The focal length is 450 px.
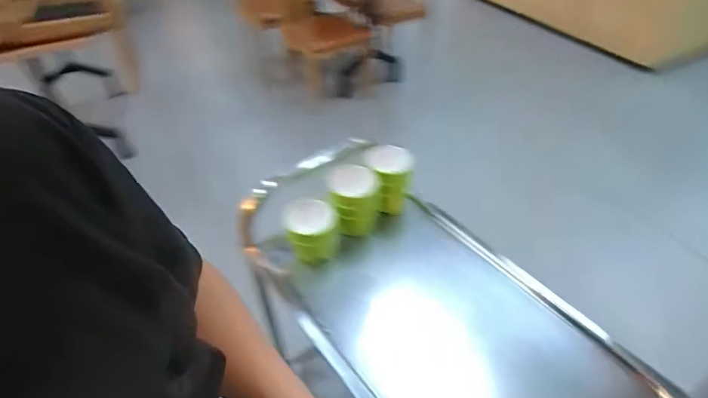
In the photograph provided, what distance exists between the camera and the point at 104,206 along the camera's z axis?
10.51 inches

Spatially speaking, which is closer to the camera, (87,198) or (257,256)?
(87,198)

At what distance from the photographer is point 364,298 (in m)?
1.003

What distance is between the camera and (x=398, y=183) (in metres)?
1.045

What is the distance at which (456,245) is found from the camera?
41.47 inches

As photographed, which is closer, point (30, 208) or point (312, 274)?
point (30, 208)

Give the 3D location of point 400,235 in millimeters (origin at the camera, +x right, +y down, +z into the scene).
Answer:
(115, 90, 1109)

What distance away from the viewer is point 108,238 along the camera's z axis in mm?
260

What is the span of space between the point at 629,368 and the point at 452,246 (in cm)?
40.9

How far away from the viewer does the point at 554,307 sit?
2.989 ft

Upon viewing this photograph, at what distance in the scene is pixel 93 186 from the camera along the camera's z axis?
257 mm

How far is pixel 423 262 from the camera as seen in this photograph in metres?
1.054

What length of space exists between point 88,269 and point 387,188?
2.795 ft

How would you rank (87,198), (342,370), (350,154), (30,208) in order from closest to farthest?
(30,208)
(87,198)
(342,370)
(350,154)

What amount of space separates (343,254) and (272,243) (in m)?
0.173

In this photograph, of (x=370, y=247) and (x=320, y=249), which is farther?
(x=370, y=247)

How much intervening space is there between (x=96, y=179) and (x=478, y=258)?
886mm

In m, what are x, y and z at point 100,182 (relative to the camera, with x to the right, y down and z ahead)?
(-0.149, -0.010, 0.264)

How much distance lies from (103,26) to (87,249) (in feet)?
8.465

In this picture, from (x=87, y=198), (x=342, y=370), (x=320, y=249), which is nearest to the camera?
(x=87, y=198)

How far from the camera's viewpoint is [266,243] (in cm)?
107.6

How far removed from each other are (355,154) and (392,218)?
190 mm

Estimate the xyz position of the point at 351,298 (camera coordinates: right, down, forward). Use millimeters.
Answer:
(-6, 224, 1008)
